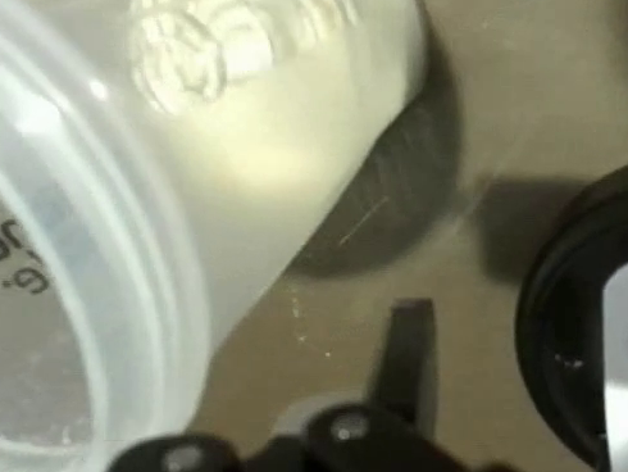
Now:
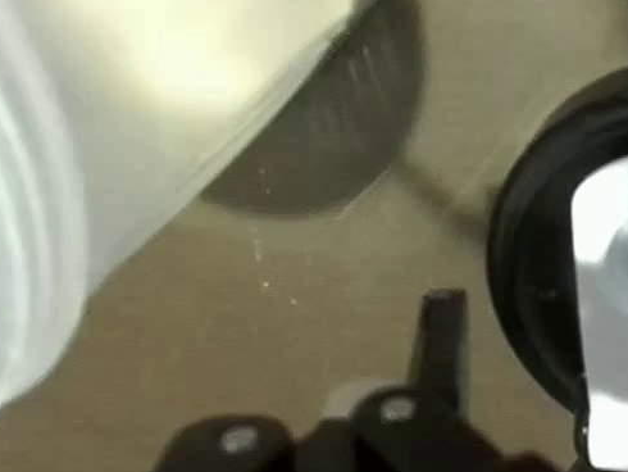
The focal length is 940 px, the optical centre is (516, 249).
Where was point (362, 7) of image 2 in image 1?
[410, 97]
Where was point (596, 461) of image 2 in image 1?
out of view
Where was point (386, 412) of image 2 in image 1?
on the gripper
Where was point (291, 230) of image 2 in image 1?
[328, 290]
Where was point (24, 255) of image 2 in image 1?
[160, 370]
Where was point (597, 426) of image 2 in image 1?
out of view
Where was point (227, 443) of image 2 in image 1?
on the gripper
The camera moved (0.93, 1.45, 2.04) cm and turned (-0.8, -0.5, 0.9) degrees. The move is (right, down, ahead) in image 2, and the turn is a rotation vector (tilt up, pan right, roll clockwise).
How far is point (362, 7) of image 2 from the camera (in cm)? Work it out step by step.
Match in image 1: (410, 97)
Lens distortion: small
Corrected for the turn = (410, 97) rotated by (0.8, 0.5, -0.9) degrees = (416, 85)
Parallax in y = 85 - 7 = 78 px
Pixels from centre = 85 - 249 = -164 px
Depth = (focal length × move down - pixels from centre × move ahead) / parallax = (940 × 1.45 - (-164) × 2.04) / 78 = (1363 - (-334.56)) / 78 = 1697.56 / 78 = 21.8 cm
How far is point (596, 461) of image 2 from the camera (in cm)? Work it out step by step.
Match in image 1: out of view, so can't triangulate
Estimated depth ≈ 21.4 cm
